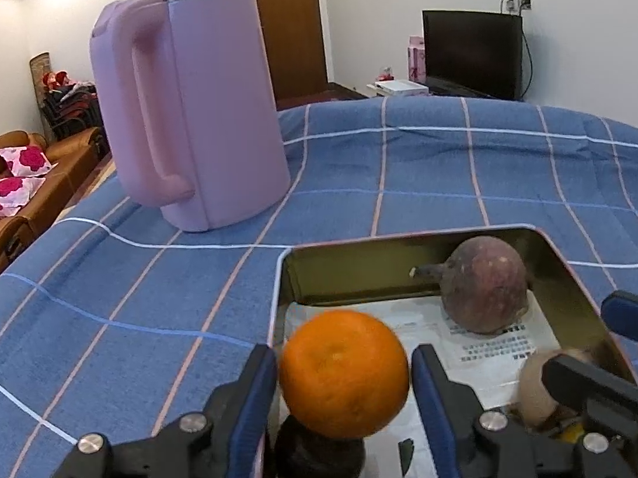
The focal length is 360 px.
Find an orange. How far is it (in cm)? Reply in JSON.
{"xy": [344, 363], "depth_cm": 9.9}
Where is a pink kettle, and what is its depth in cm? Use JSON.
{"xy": [181, 73], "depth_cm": 22.2}
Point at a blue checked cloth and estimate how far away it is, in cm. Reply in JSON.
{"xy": [117, 323], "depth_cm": 21.4}
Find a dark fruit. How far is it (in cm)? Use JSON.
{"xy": [483, 281], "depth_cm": 16.3}
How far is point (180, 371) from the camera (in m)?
0.18
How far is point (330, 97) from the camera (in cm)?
377.2
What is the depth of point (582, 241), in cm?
24.3
